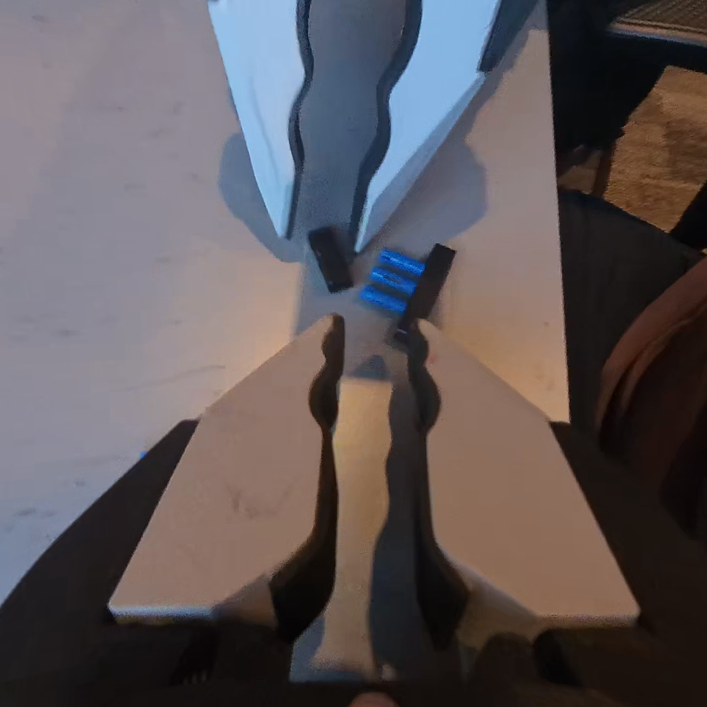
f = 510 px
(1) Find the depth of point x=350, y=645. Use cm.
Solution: about 14.1cm
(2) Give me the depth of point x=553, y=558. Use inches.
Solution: about 2.7in
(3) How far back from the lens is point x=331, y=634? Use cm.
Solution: about 14.1cm
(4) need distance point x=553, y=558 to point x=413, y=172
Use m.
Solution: about 0.119m
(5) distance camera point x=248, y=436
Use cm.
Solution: about 9.1cm
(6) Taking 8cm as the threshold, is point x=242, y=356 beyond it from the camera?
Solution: yes
